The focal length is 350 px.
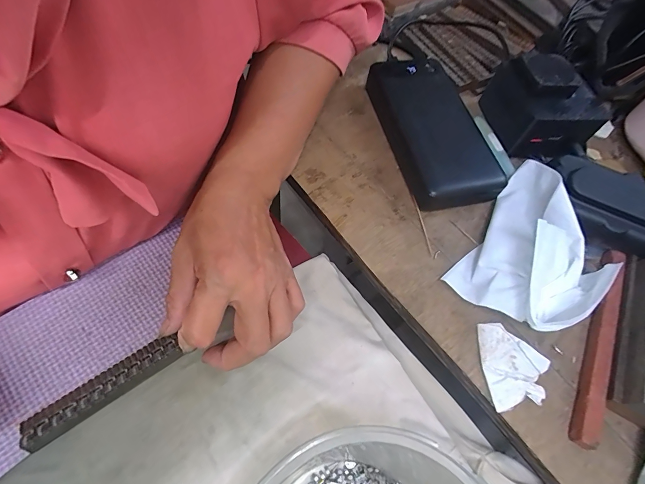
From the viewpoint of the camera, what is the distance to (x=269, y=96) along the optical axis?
26.3 centimetres

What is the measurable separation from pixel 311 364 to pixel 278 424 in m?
0.04

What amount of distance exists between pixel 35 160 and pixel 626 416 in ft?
1.18

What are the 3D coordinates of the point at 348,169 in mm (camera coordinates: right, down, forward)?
(22, -62, 299)

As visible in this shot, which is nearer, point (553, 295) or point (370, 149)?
point (553, 295)

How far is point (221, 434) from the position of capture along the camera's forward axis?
0.22 meters

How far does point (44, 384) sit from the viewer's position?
0.746 ft

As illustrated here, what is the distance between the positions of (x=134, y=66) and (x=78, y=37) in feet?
0.08

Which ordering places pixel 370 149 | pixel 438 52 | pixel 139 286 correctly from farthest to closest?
1. pixel 438 52
2. pixel 370 149
3. pixel 139 286

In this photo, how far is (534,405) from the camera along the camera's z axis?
22.2cm

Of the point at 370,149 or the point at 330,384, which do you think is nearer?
the point at 330,384

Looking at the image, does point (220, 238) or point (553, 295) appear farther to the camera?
point (553, 295)

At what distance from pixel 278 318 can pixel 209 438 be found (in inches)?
3.43

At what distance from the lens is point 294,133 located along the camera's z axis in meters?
0.28

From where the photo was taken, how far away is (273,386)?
235 mm

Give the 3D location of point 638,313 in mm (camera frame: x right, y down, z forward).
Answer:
(209, 48, 230)

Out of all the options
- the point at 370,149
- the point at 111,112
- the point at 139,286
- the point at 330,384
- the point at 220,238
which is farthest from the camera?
the point at 370,149

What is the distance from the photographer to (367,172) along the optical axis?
298 millimetres

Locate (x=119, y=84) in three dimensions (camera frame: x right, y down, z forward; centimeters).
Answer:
(-9.4, -7.3, 16.1)

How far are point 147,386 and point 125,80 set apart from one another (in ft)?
0.61

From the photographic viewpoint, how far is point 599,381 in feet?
0.73

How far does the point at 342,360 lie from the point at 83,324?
0.19m

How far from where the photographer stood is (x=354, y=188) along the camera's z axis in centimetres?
28.9
